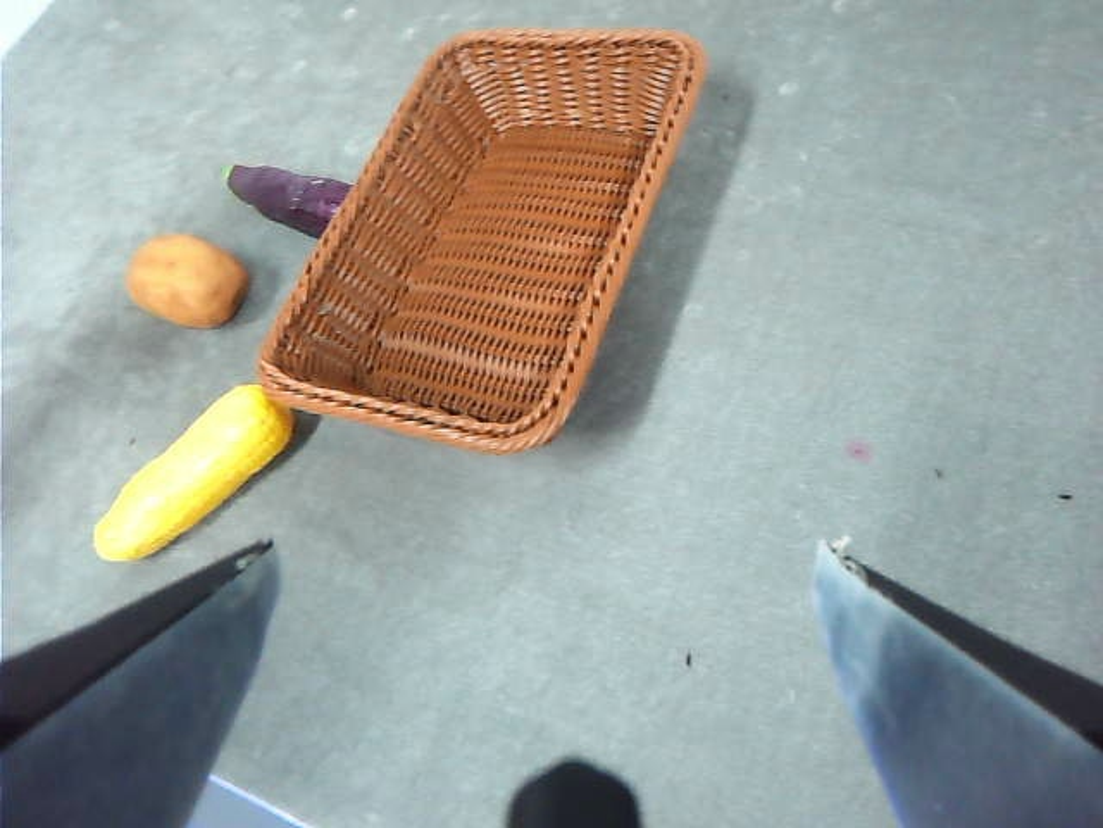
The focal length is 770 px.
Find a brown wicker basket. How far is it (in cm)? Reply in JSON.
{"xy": [445, 311], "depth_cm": 48.9}
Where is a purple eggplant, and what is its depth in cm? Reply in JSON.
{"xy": [300, 202], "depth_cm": 53.4}
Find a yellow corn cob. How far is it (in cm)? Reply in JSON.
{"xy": [243, 430], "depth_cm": 44.6}
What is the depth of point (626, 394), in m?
0.439
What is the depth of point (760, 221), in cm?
47.1
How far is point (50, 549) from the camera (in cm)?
49.2
